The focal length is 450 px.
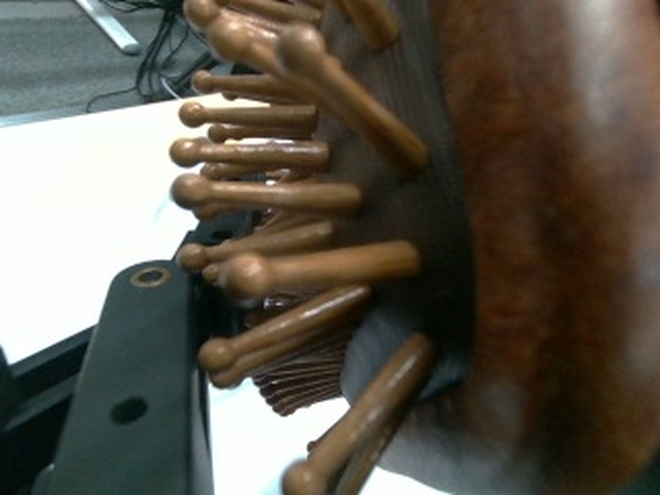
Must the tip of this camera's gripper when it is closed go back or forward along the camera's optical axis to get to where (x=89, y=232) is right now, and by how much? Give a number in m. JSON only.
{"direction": "forward", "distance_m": 0.234}

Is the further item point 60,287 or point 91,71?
point 91,71

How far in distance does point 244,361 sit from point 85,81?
155.6cm

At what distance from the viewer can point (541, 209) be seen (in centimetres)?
4.7

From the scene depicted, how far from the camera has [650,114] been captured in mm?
43

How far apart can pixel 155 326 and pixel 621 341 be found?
2.54 inches

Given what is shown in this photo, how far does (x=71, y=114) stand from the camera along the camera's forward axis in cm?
123.8

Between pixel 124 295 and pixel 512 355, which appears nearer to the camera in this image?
pixel 512 355

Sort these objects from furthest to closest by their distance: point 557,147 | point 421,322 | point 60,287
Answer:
point 60,287 → point 421,322 → point 557,147

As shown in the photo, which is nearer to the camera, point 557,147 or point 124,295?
point 557,147

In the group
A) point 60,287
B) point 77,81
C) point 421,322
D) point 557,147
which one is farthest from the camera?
point 77,81

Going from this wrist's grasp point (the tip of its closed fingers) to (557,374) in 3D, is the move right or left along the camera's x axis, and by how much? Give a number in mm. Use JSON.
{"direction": "right", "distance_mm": 20}

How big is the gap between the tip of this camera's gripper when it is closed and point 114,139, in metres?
0.384

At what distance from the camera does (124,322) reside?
74 millimetres

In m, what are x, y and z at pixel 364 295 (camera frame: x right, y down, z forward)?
(0.006, 0.008, 0.074)

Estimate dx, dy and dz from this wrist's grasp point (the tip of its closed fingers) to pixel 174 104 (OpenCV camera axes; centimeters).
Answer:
(-17.5, -15.3, 38.1)

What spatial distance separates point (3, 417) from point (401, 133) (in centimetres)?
7.1

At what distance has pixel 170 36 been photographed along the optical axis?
5.264ft

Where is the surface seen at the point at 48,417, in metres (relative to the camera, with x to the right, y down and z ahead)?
(-0.043, 0.026, 0.068)

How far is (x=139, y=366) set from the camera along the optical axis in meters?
0.065

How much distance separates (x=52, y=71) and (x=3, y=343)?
1.339 m

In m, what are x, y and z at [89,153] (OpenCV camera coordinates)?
(-0.214, -0.083, 0.395)

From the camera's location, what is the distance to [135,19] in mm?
1630

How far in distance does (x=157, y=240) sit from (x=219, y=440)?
0.545ft

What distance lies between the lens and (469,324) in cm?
6.2

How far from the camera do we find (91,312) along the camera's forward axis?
0.304m

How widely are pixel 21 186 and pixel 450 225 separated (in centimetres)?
39.1
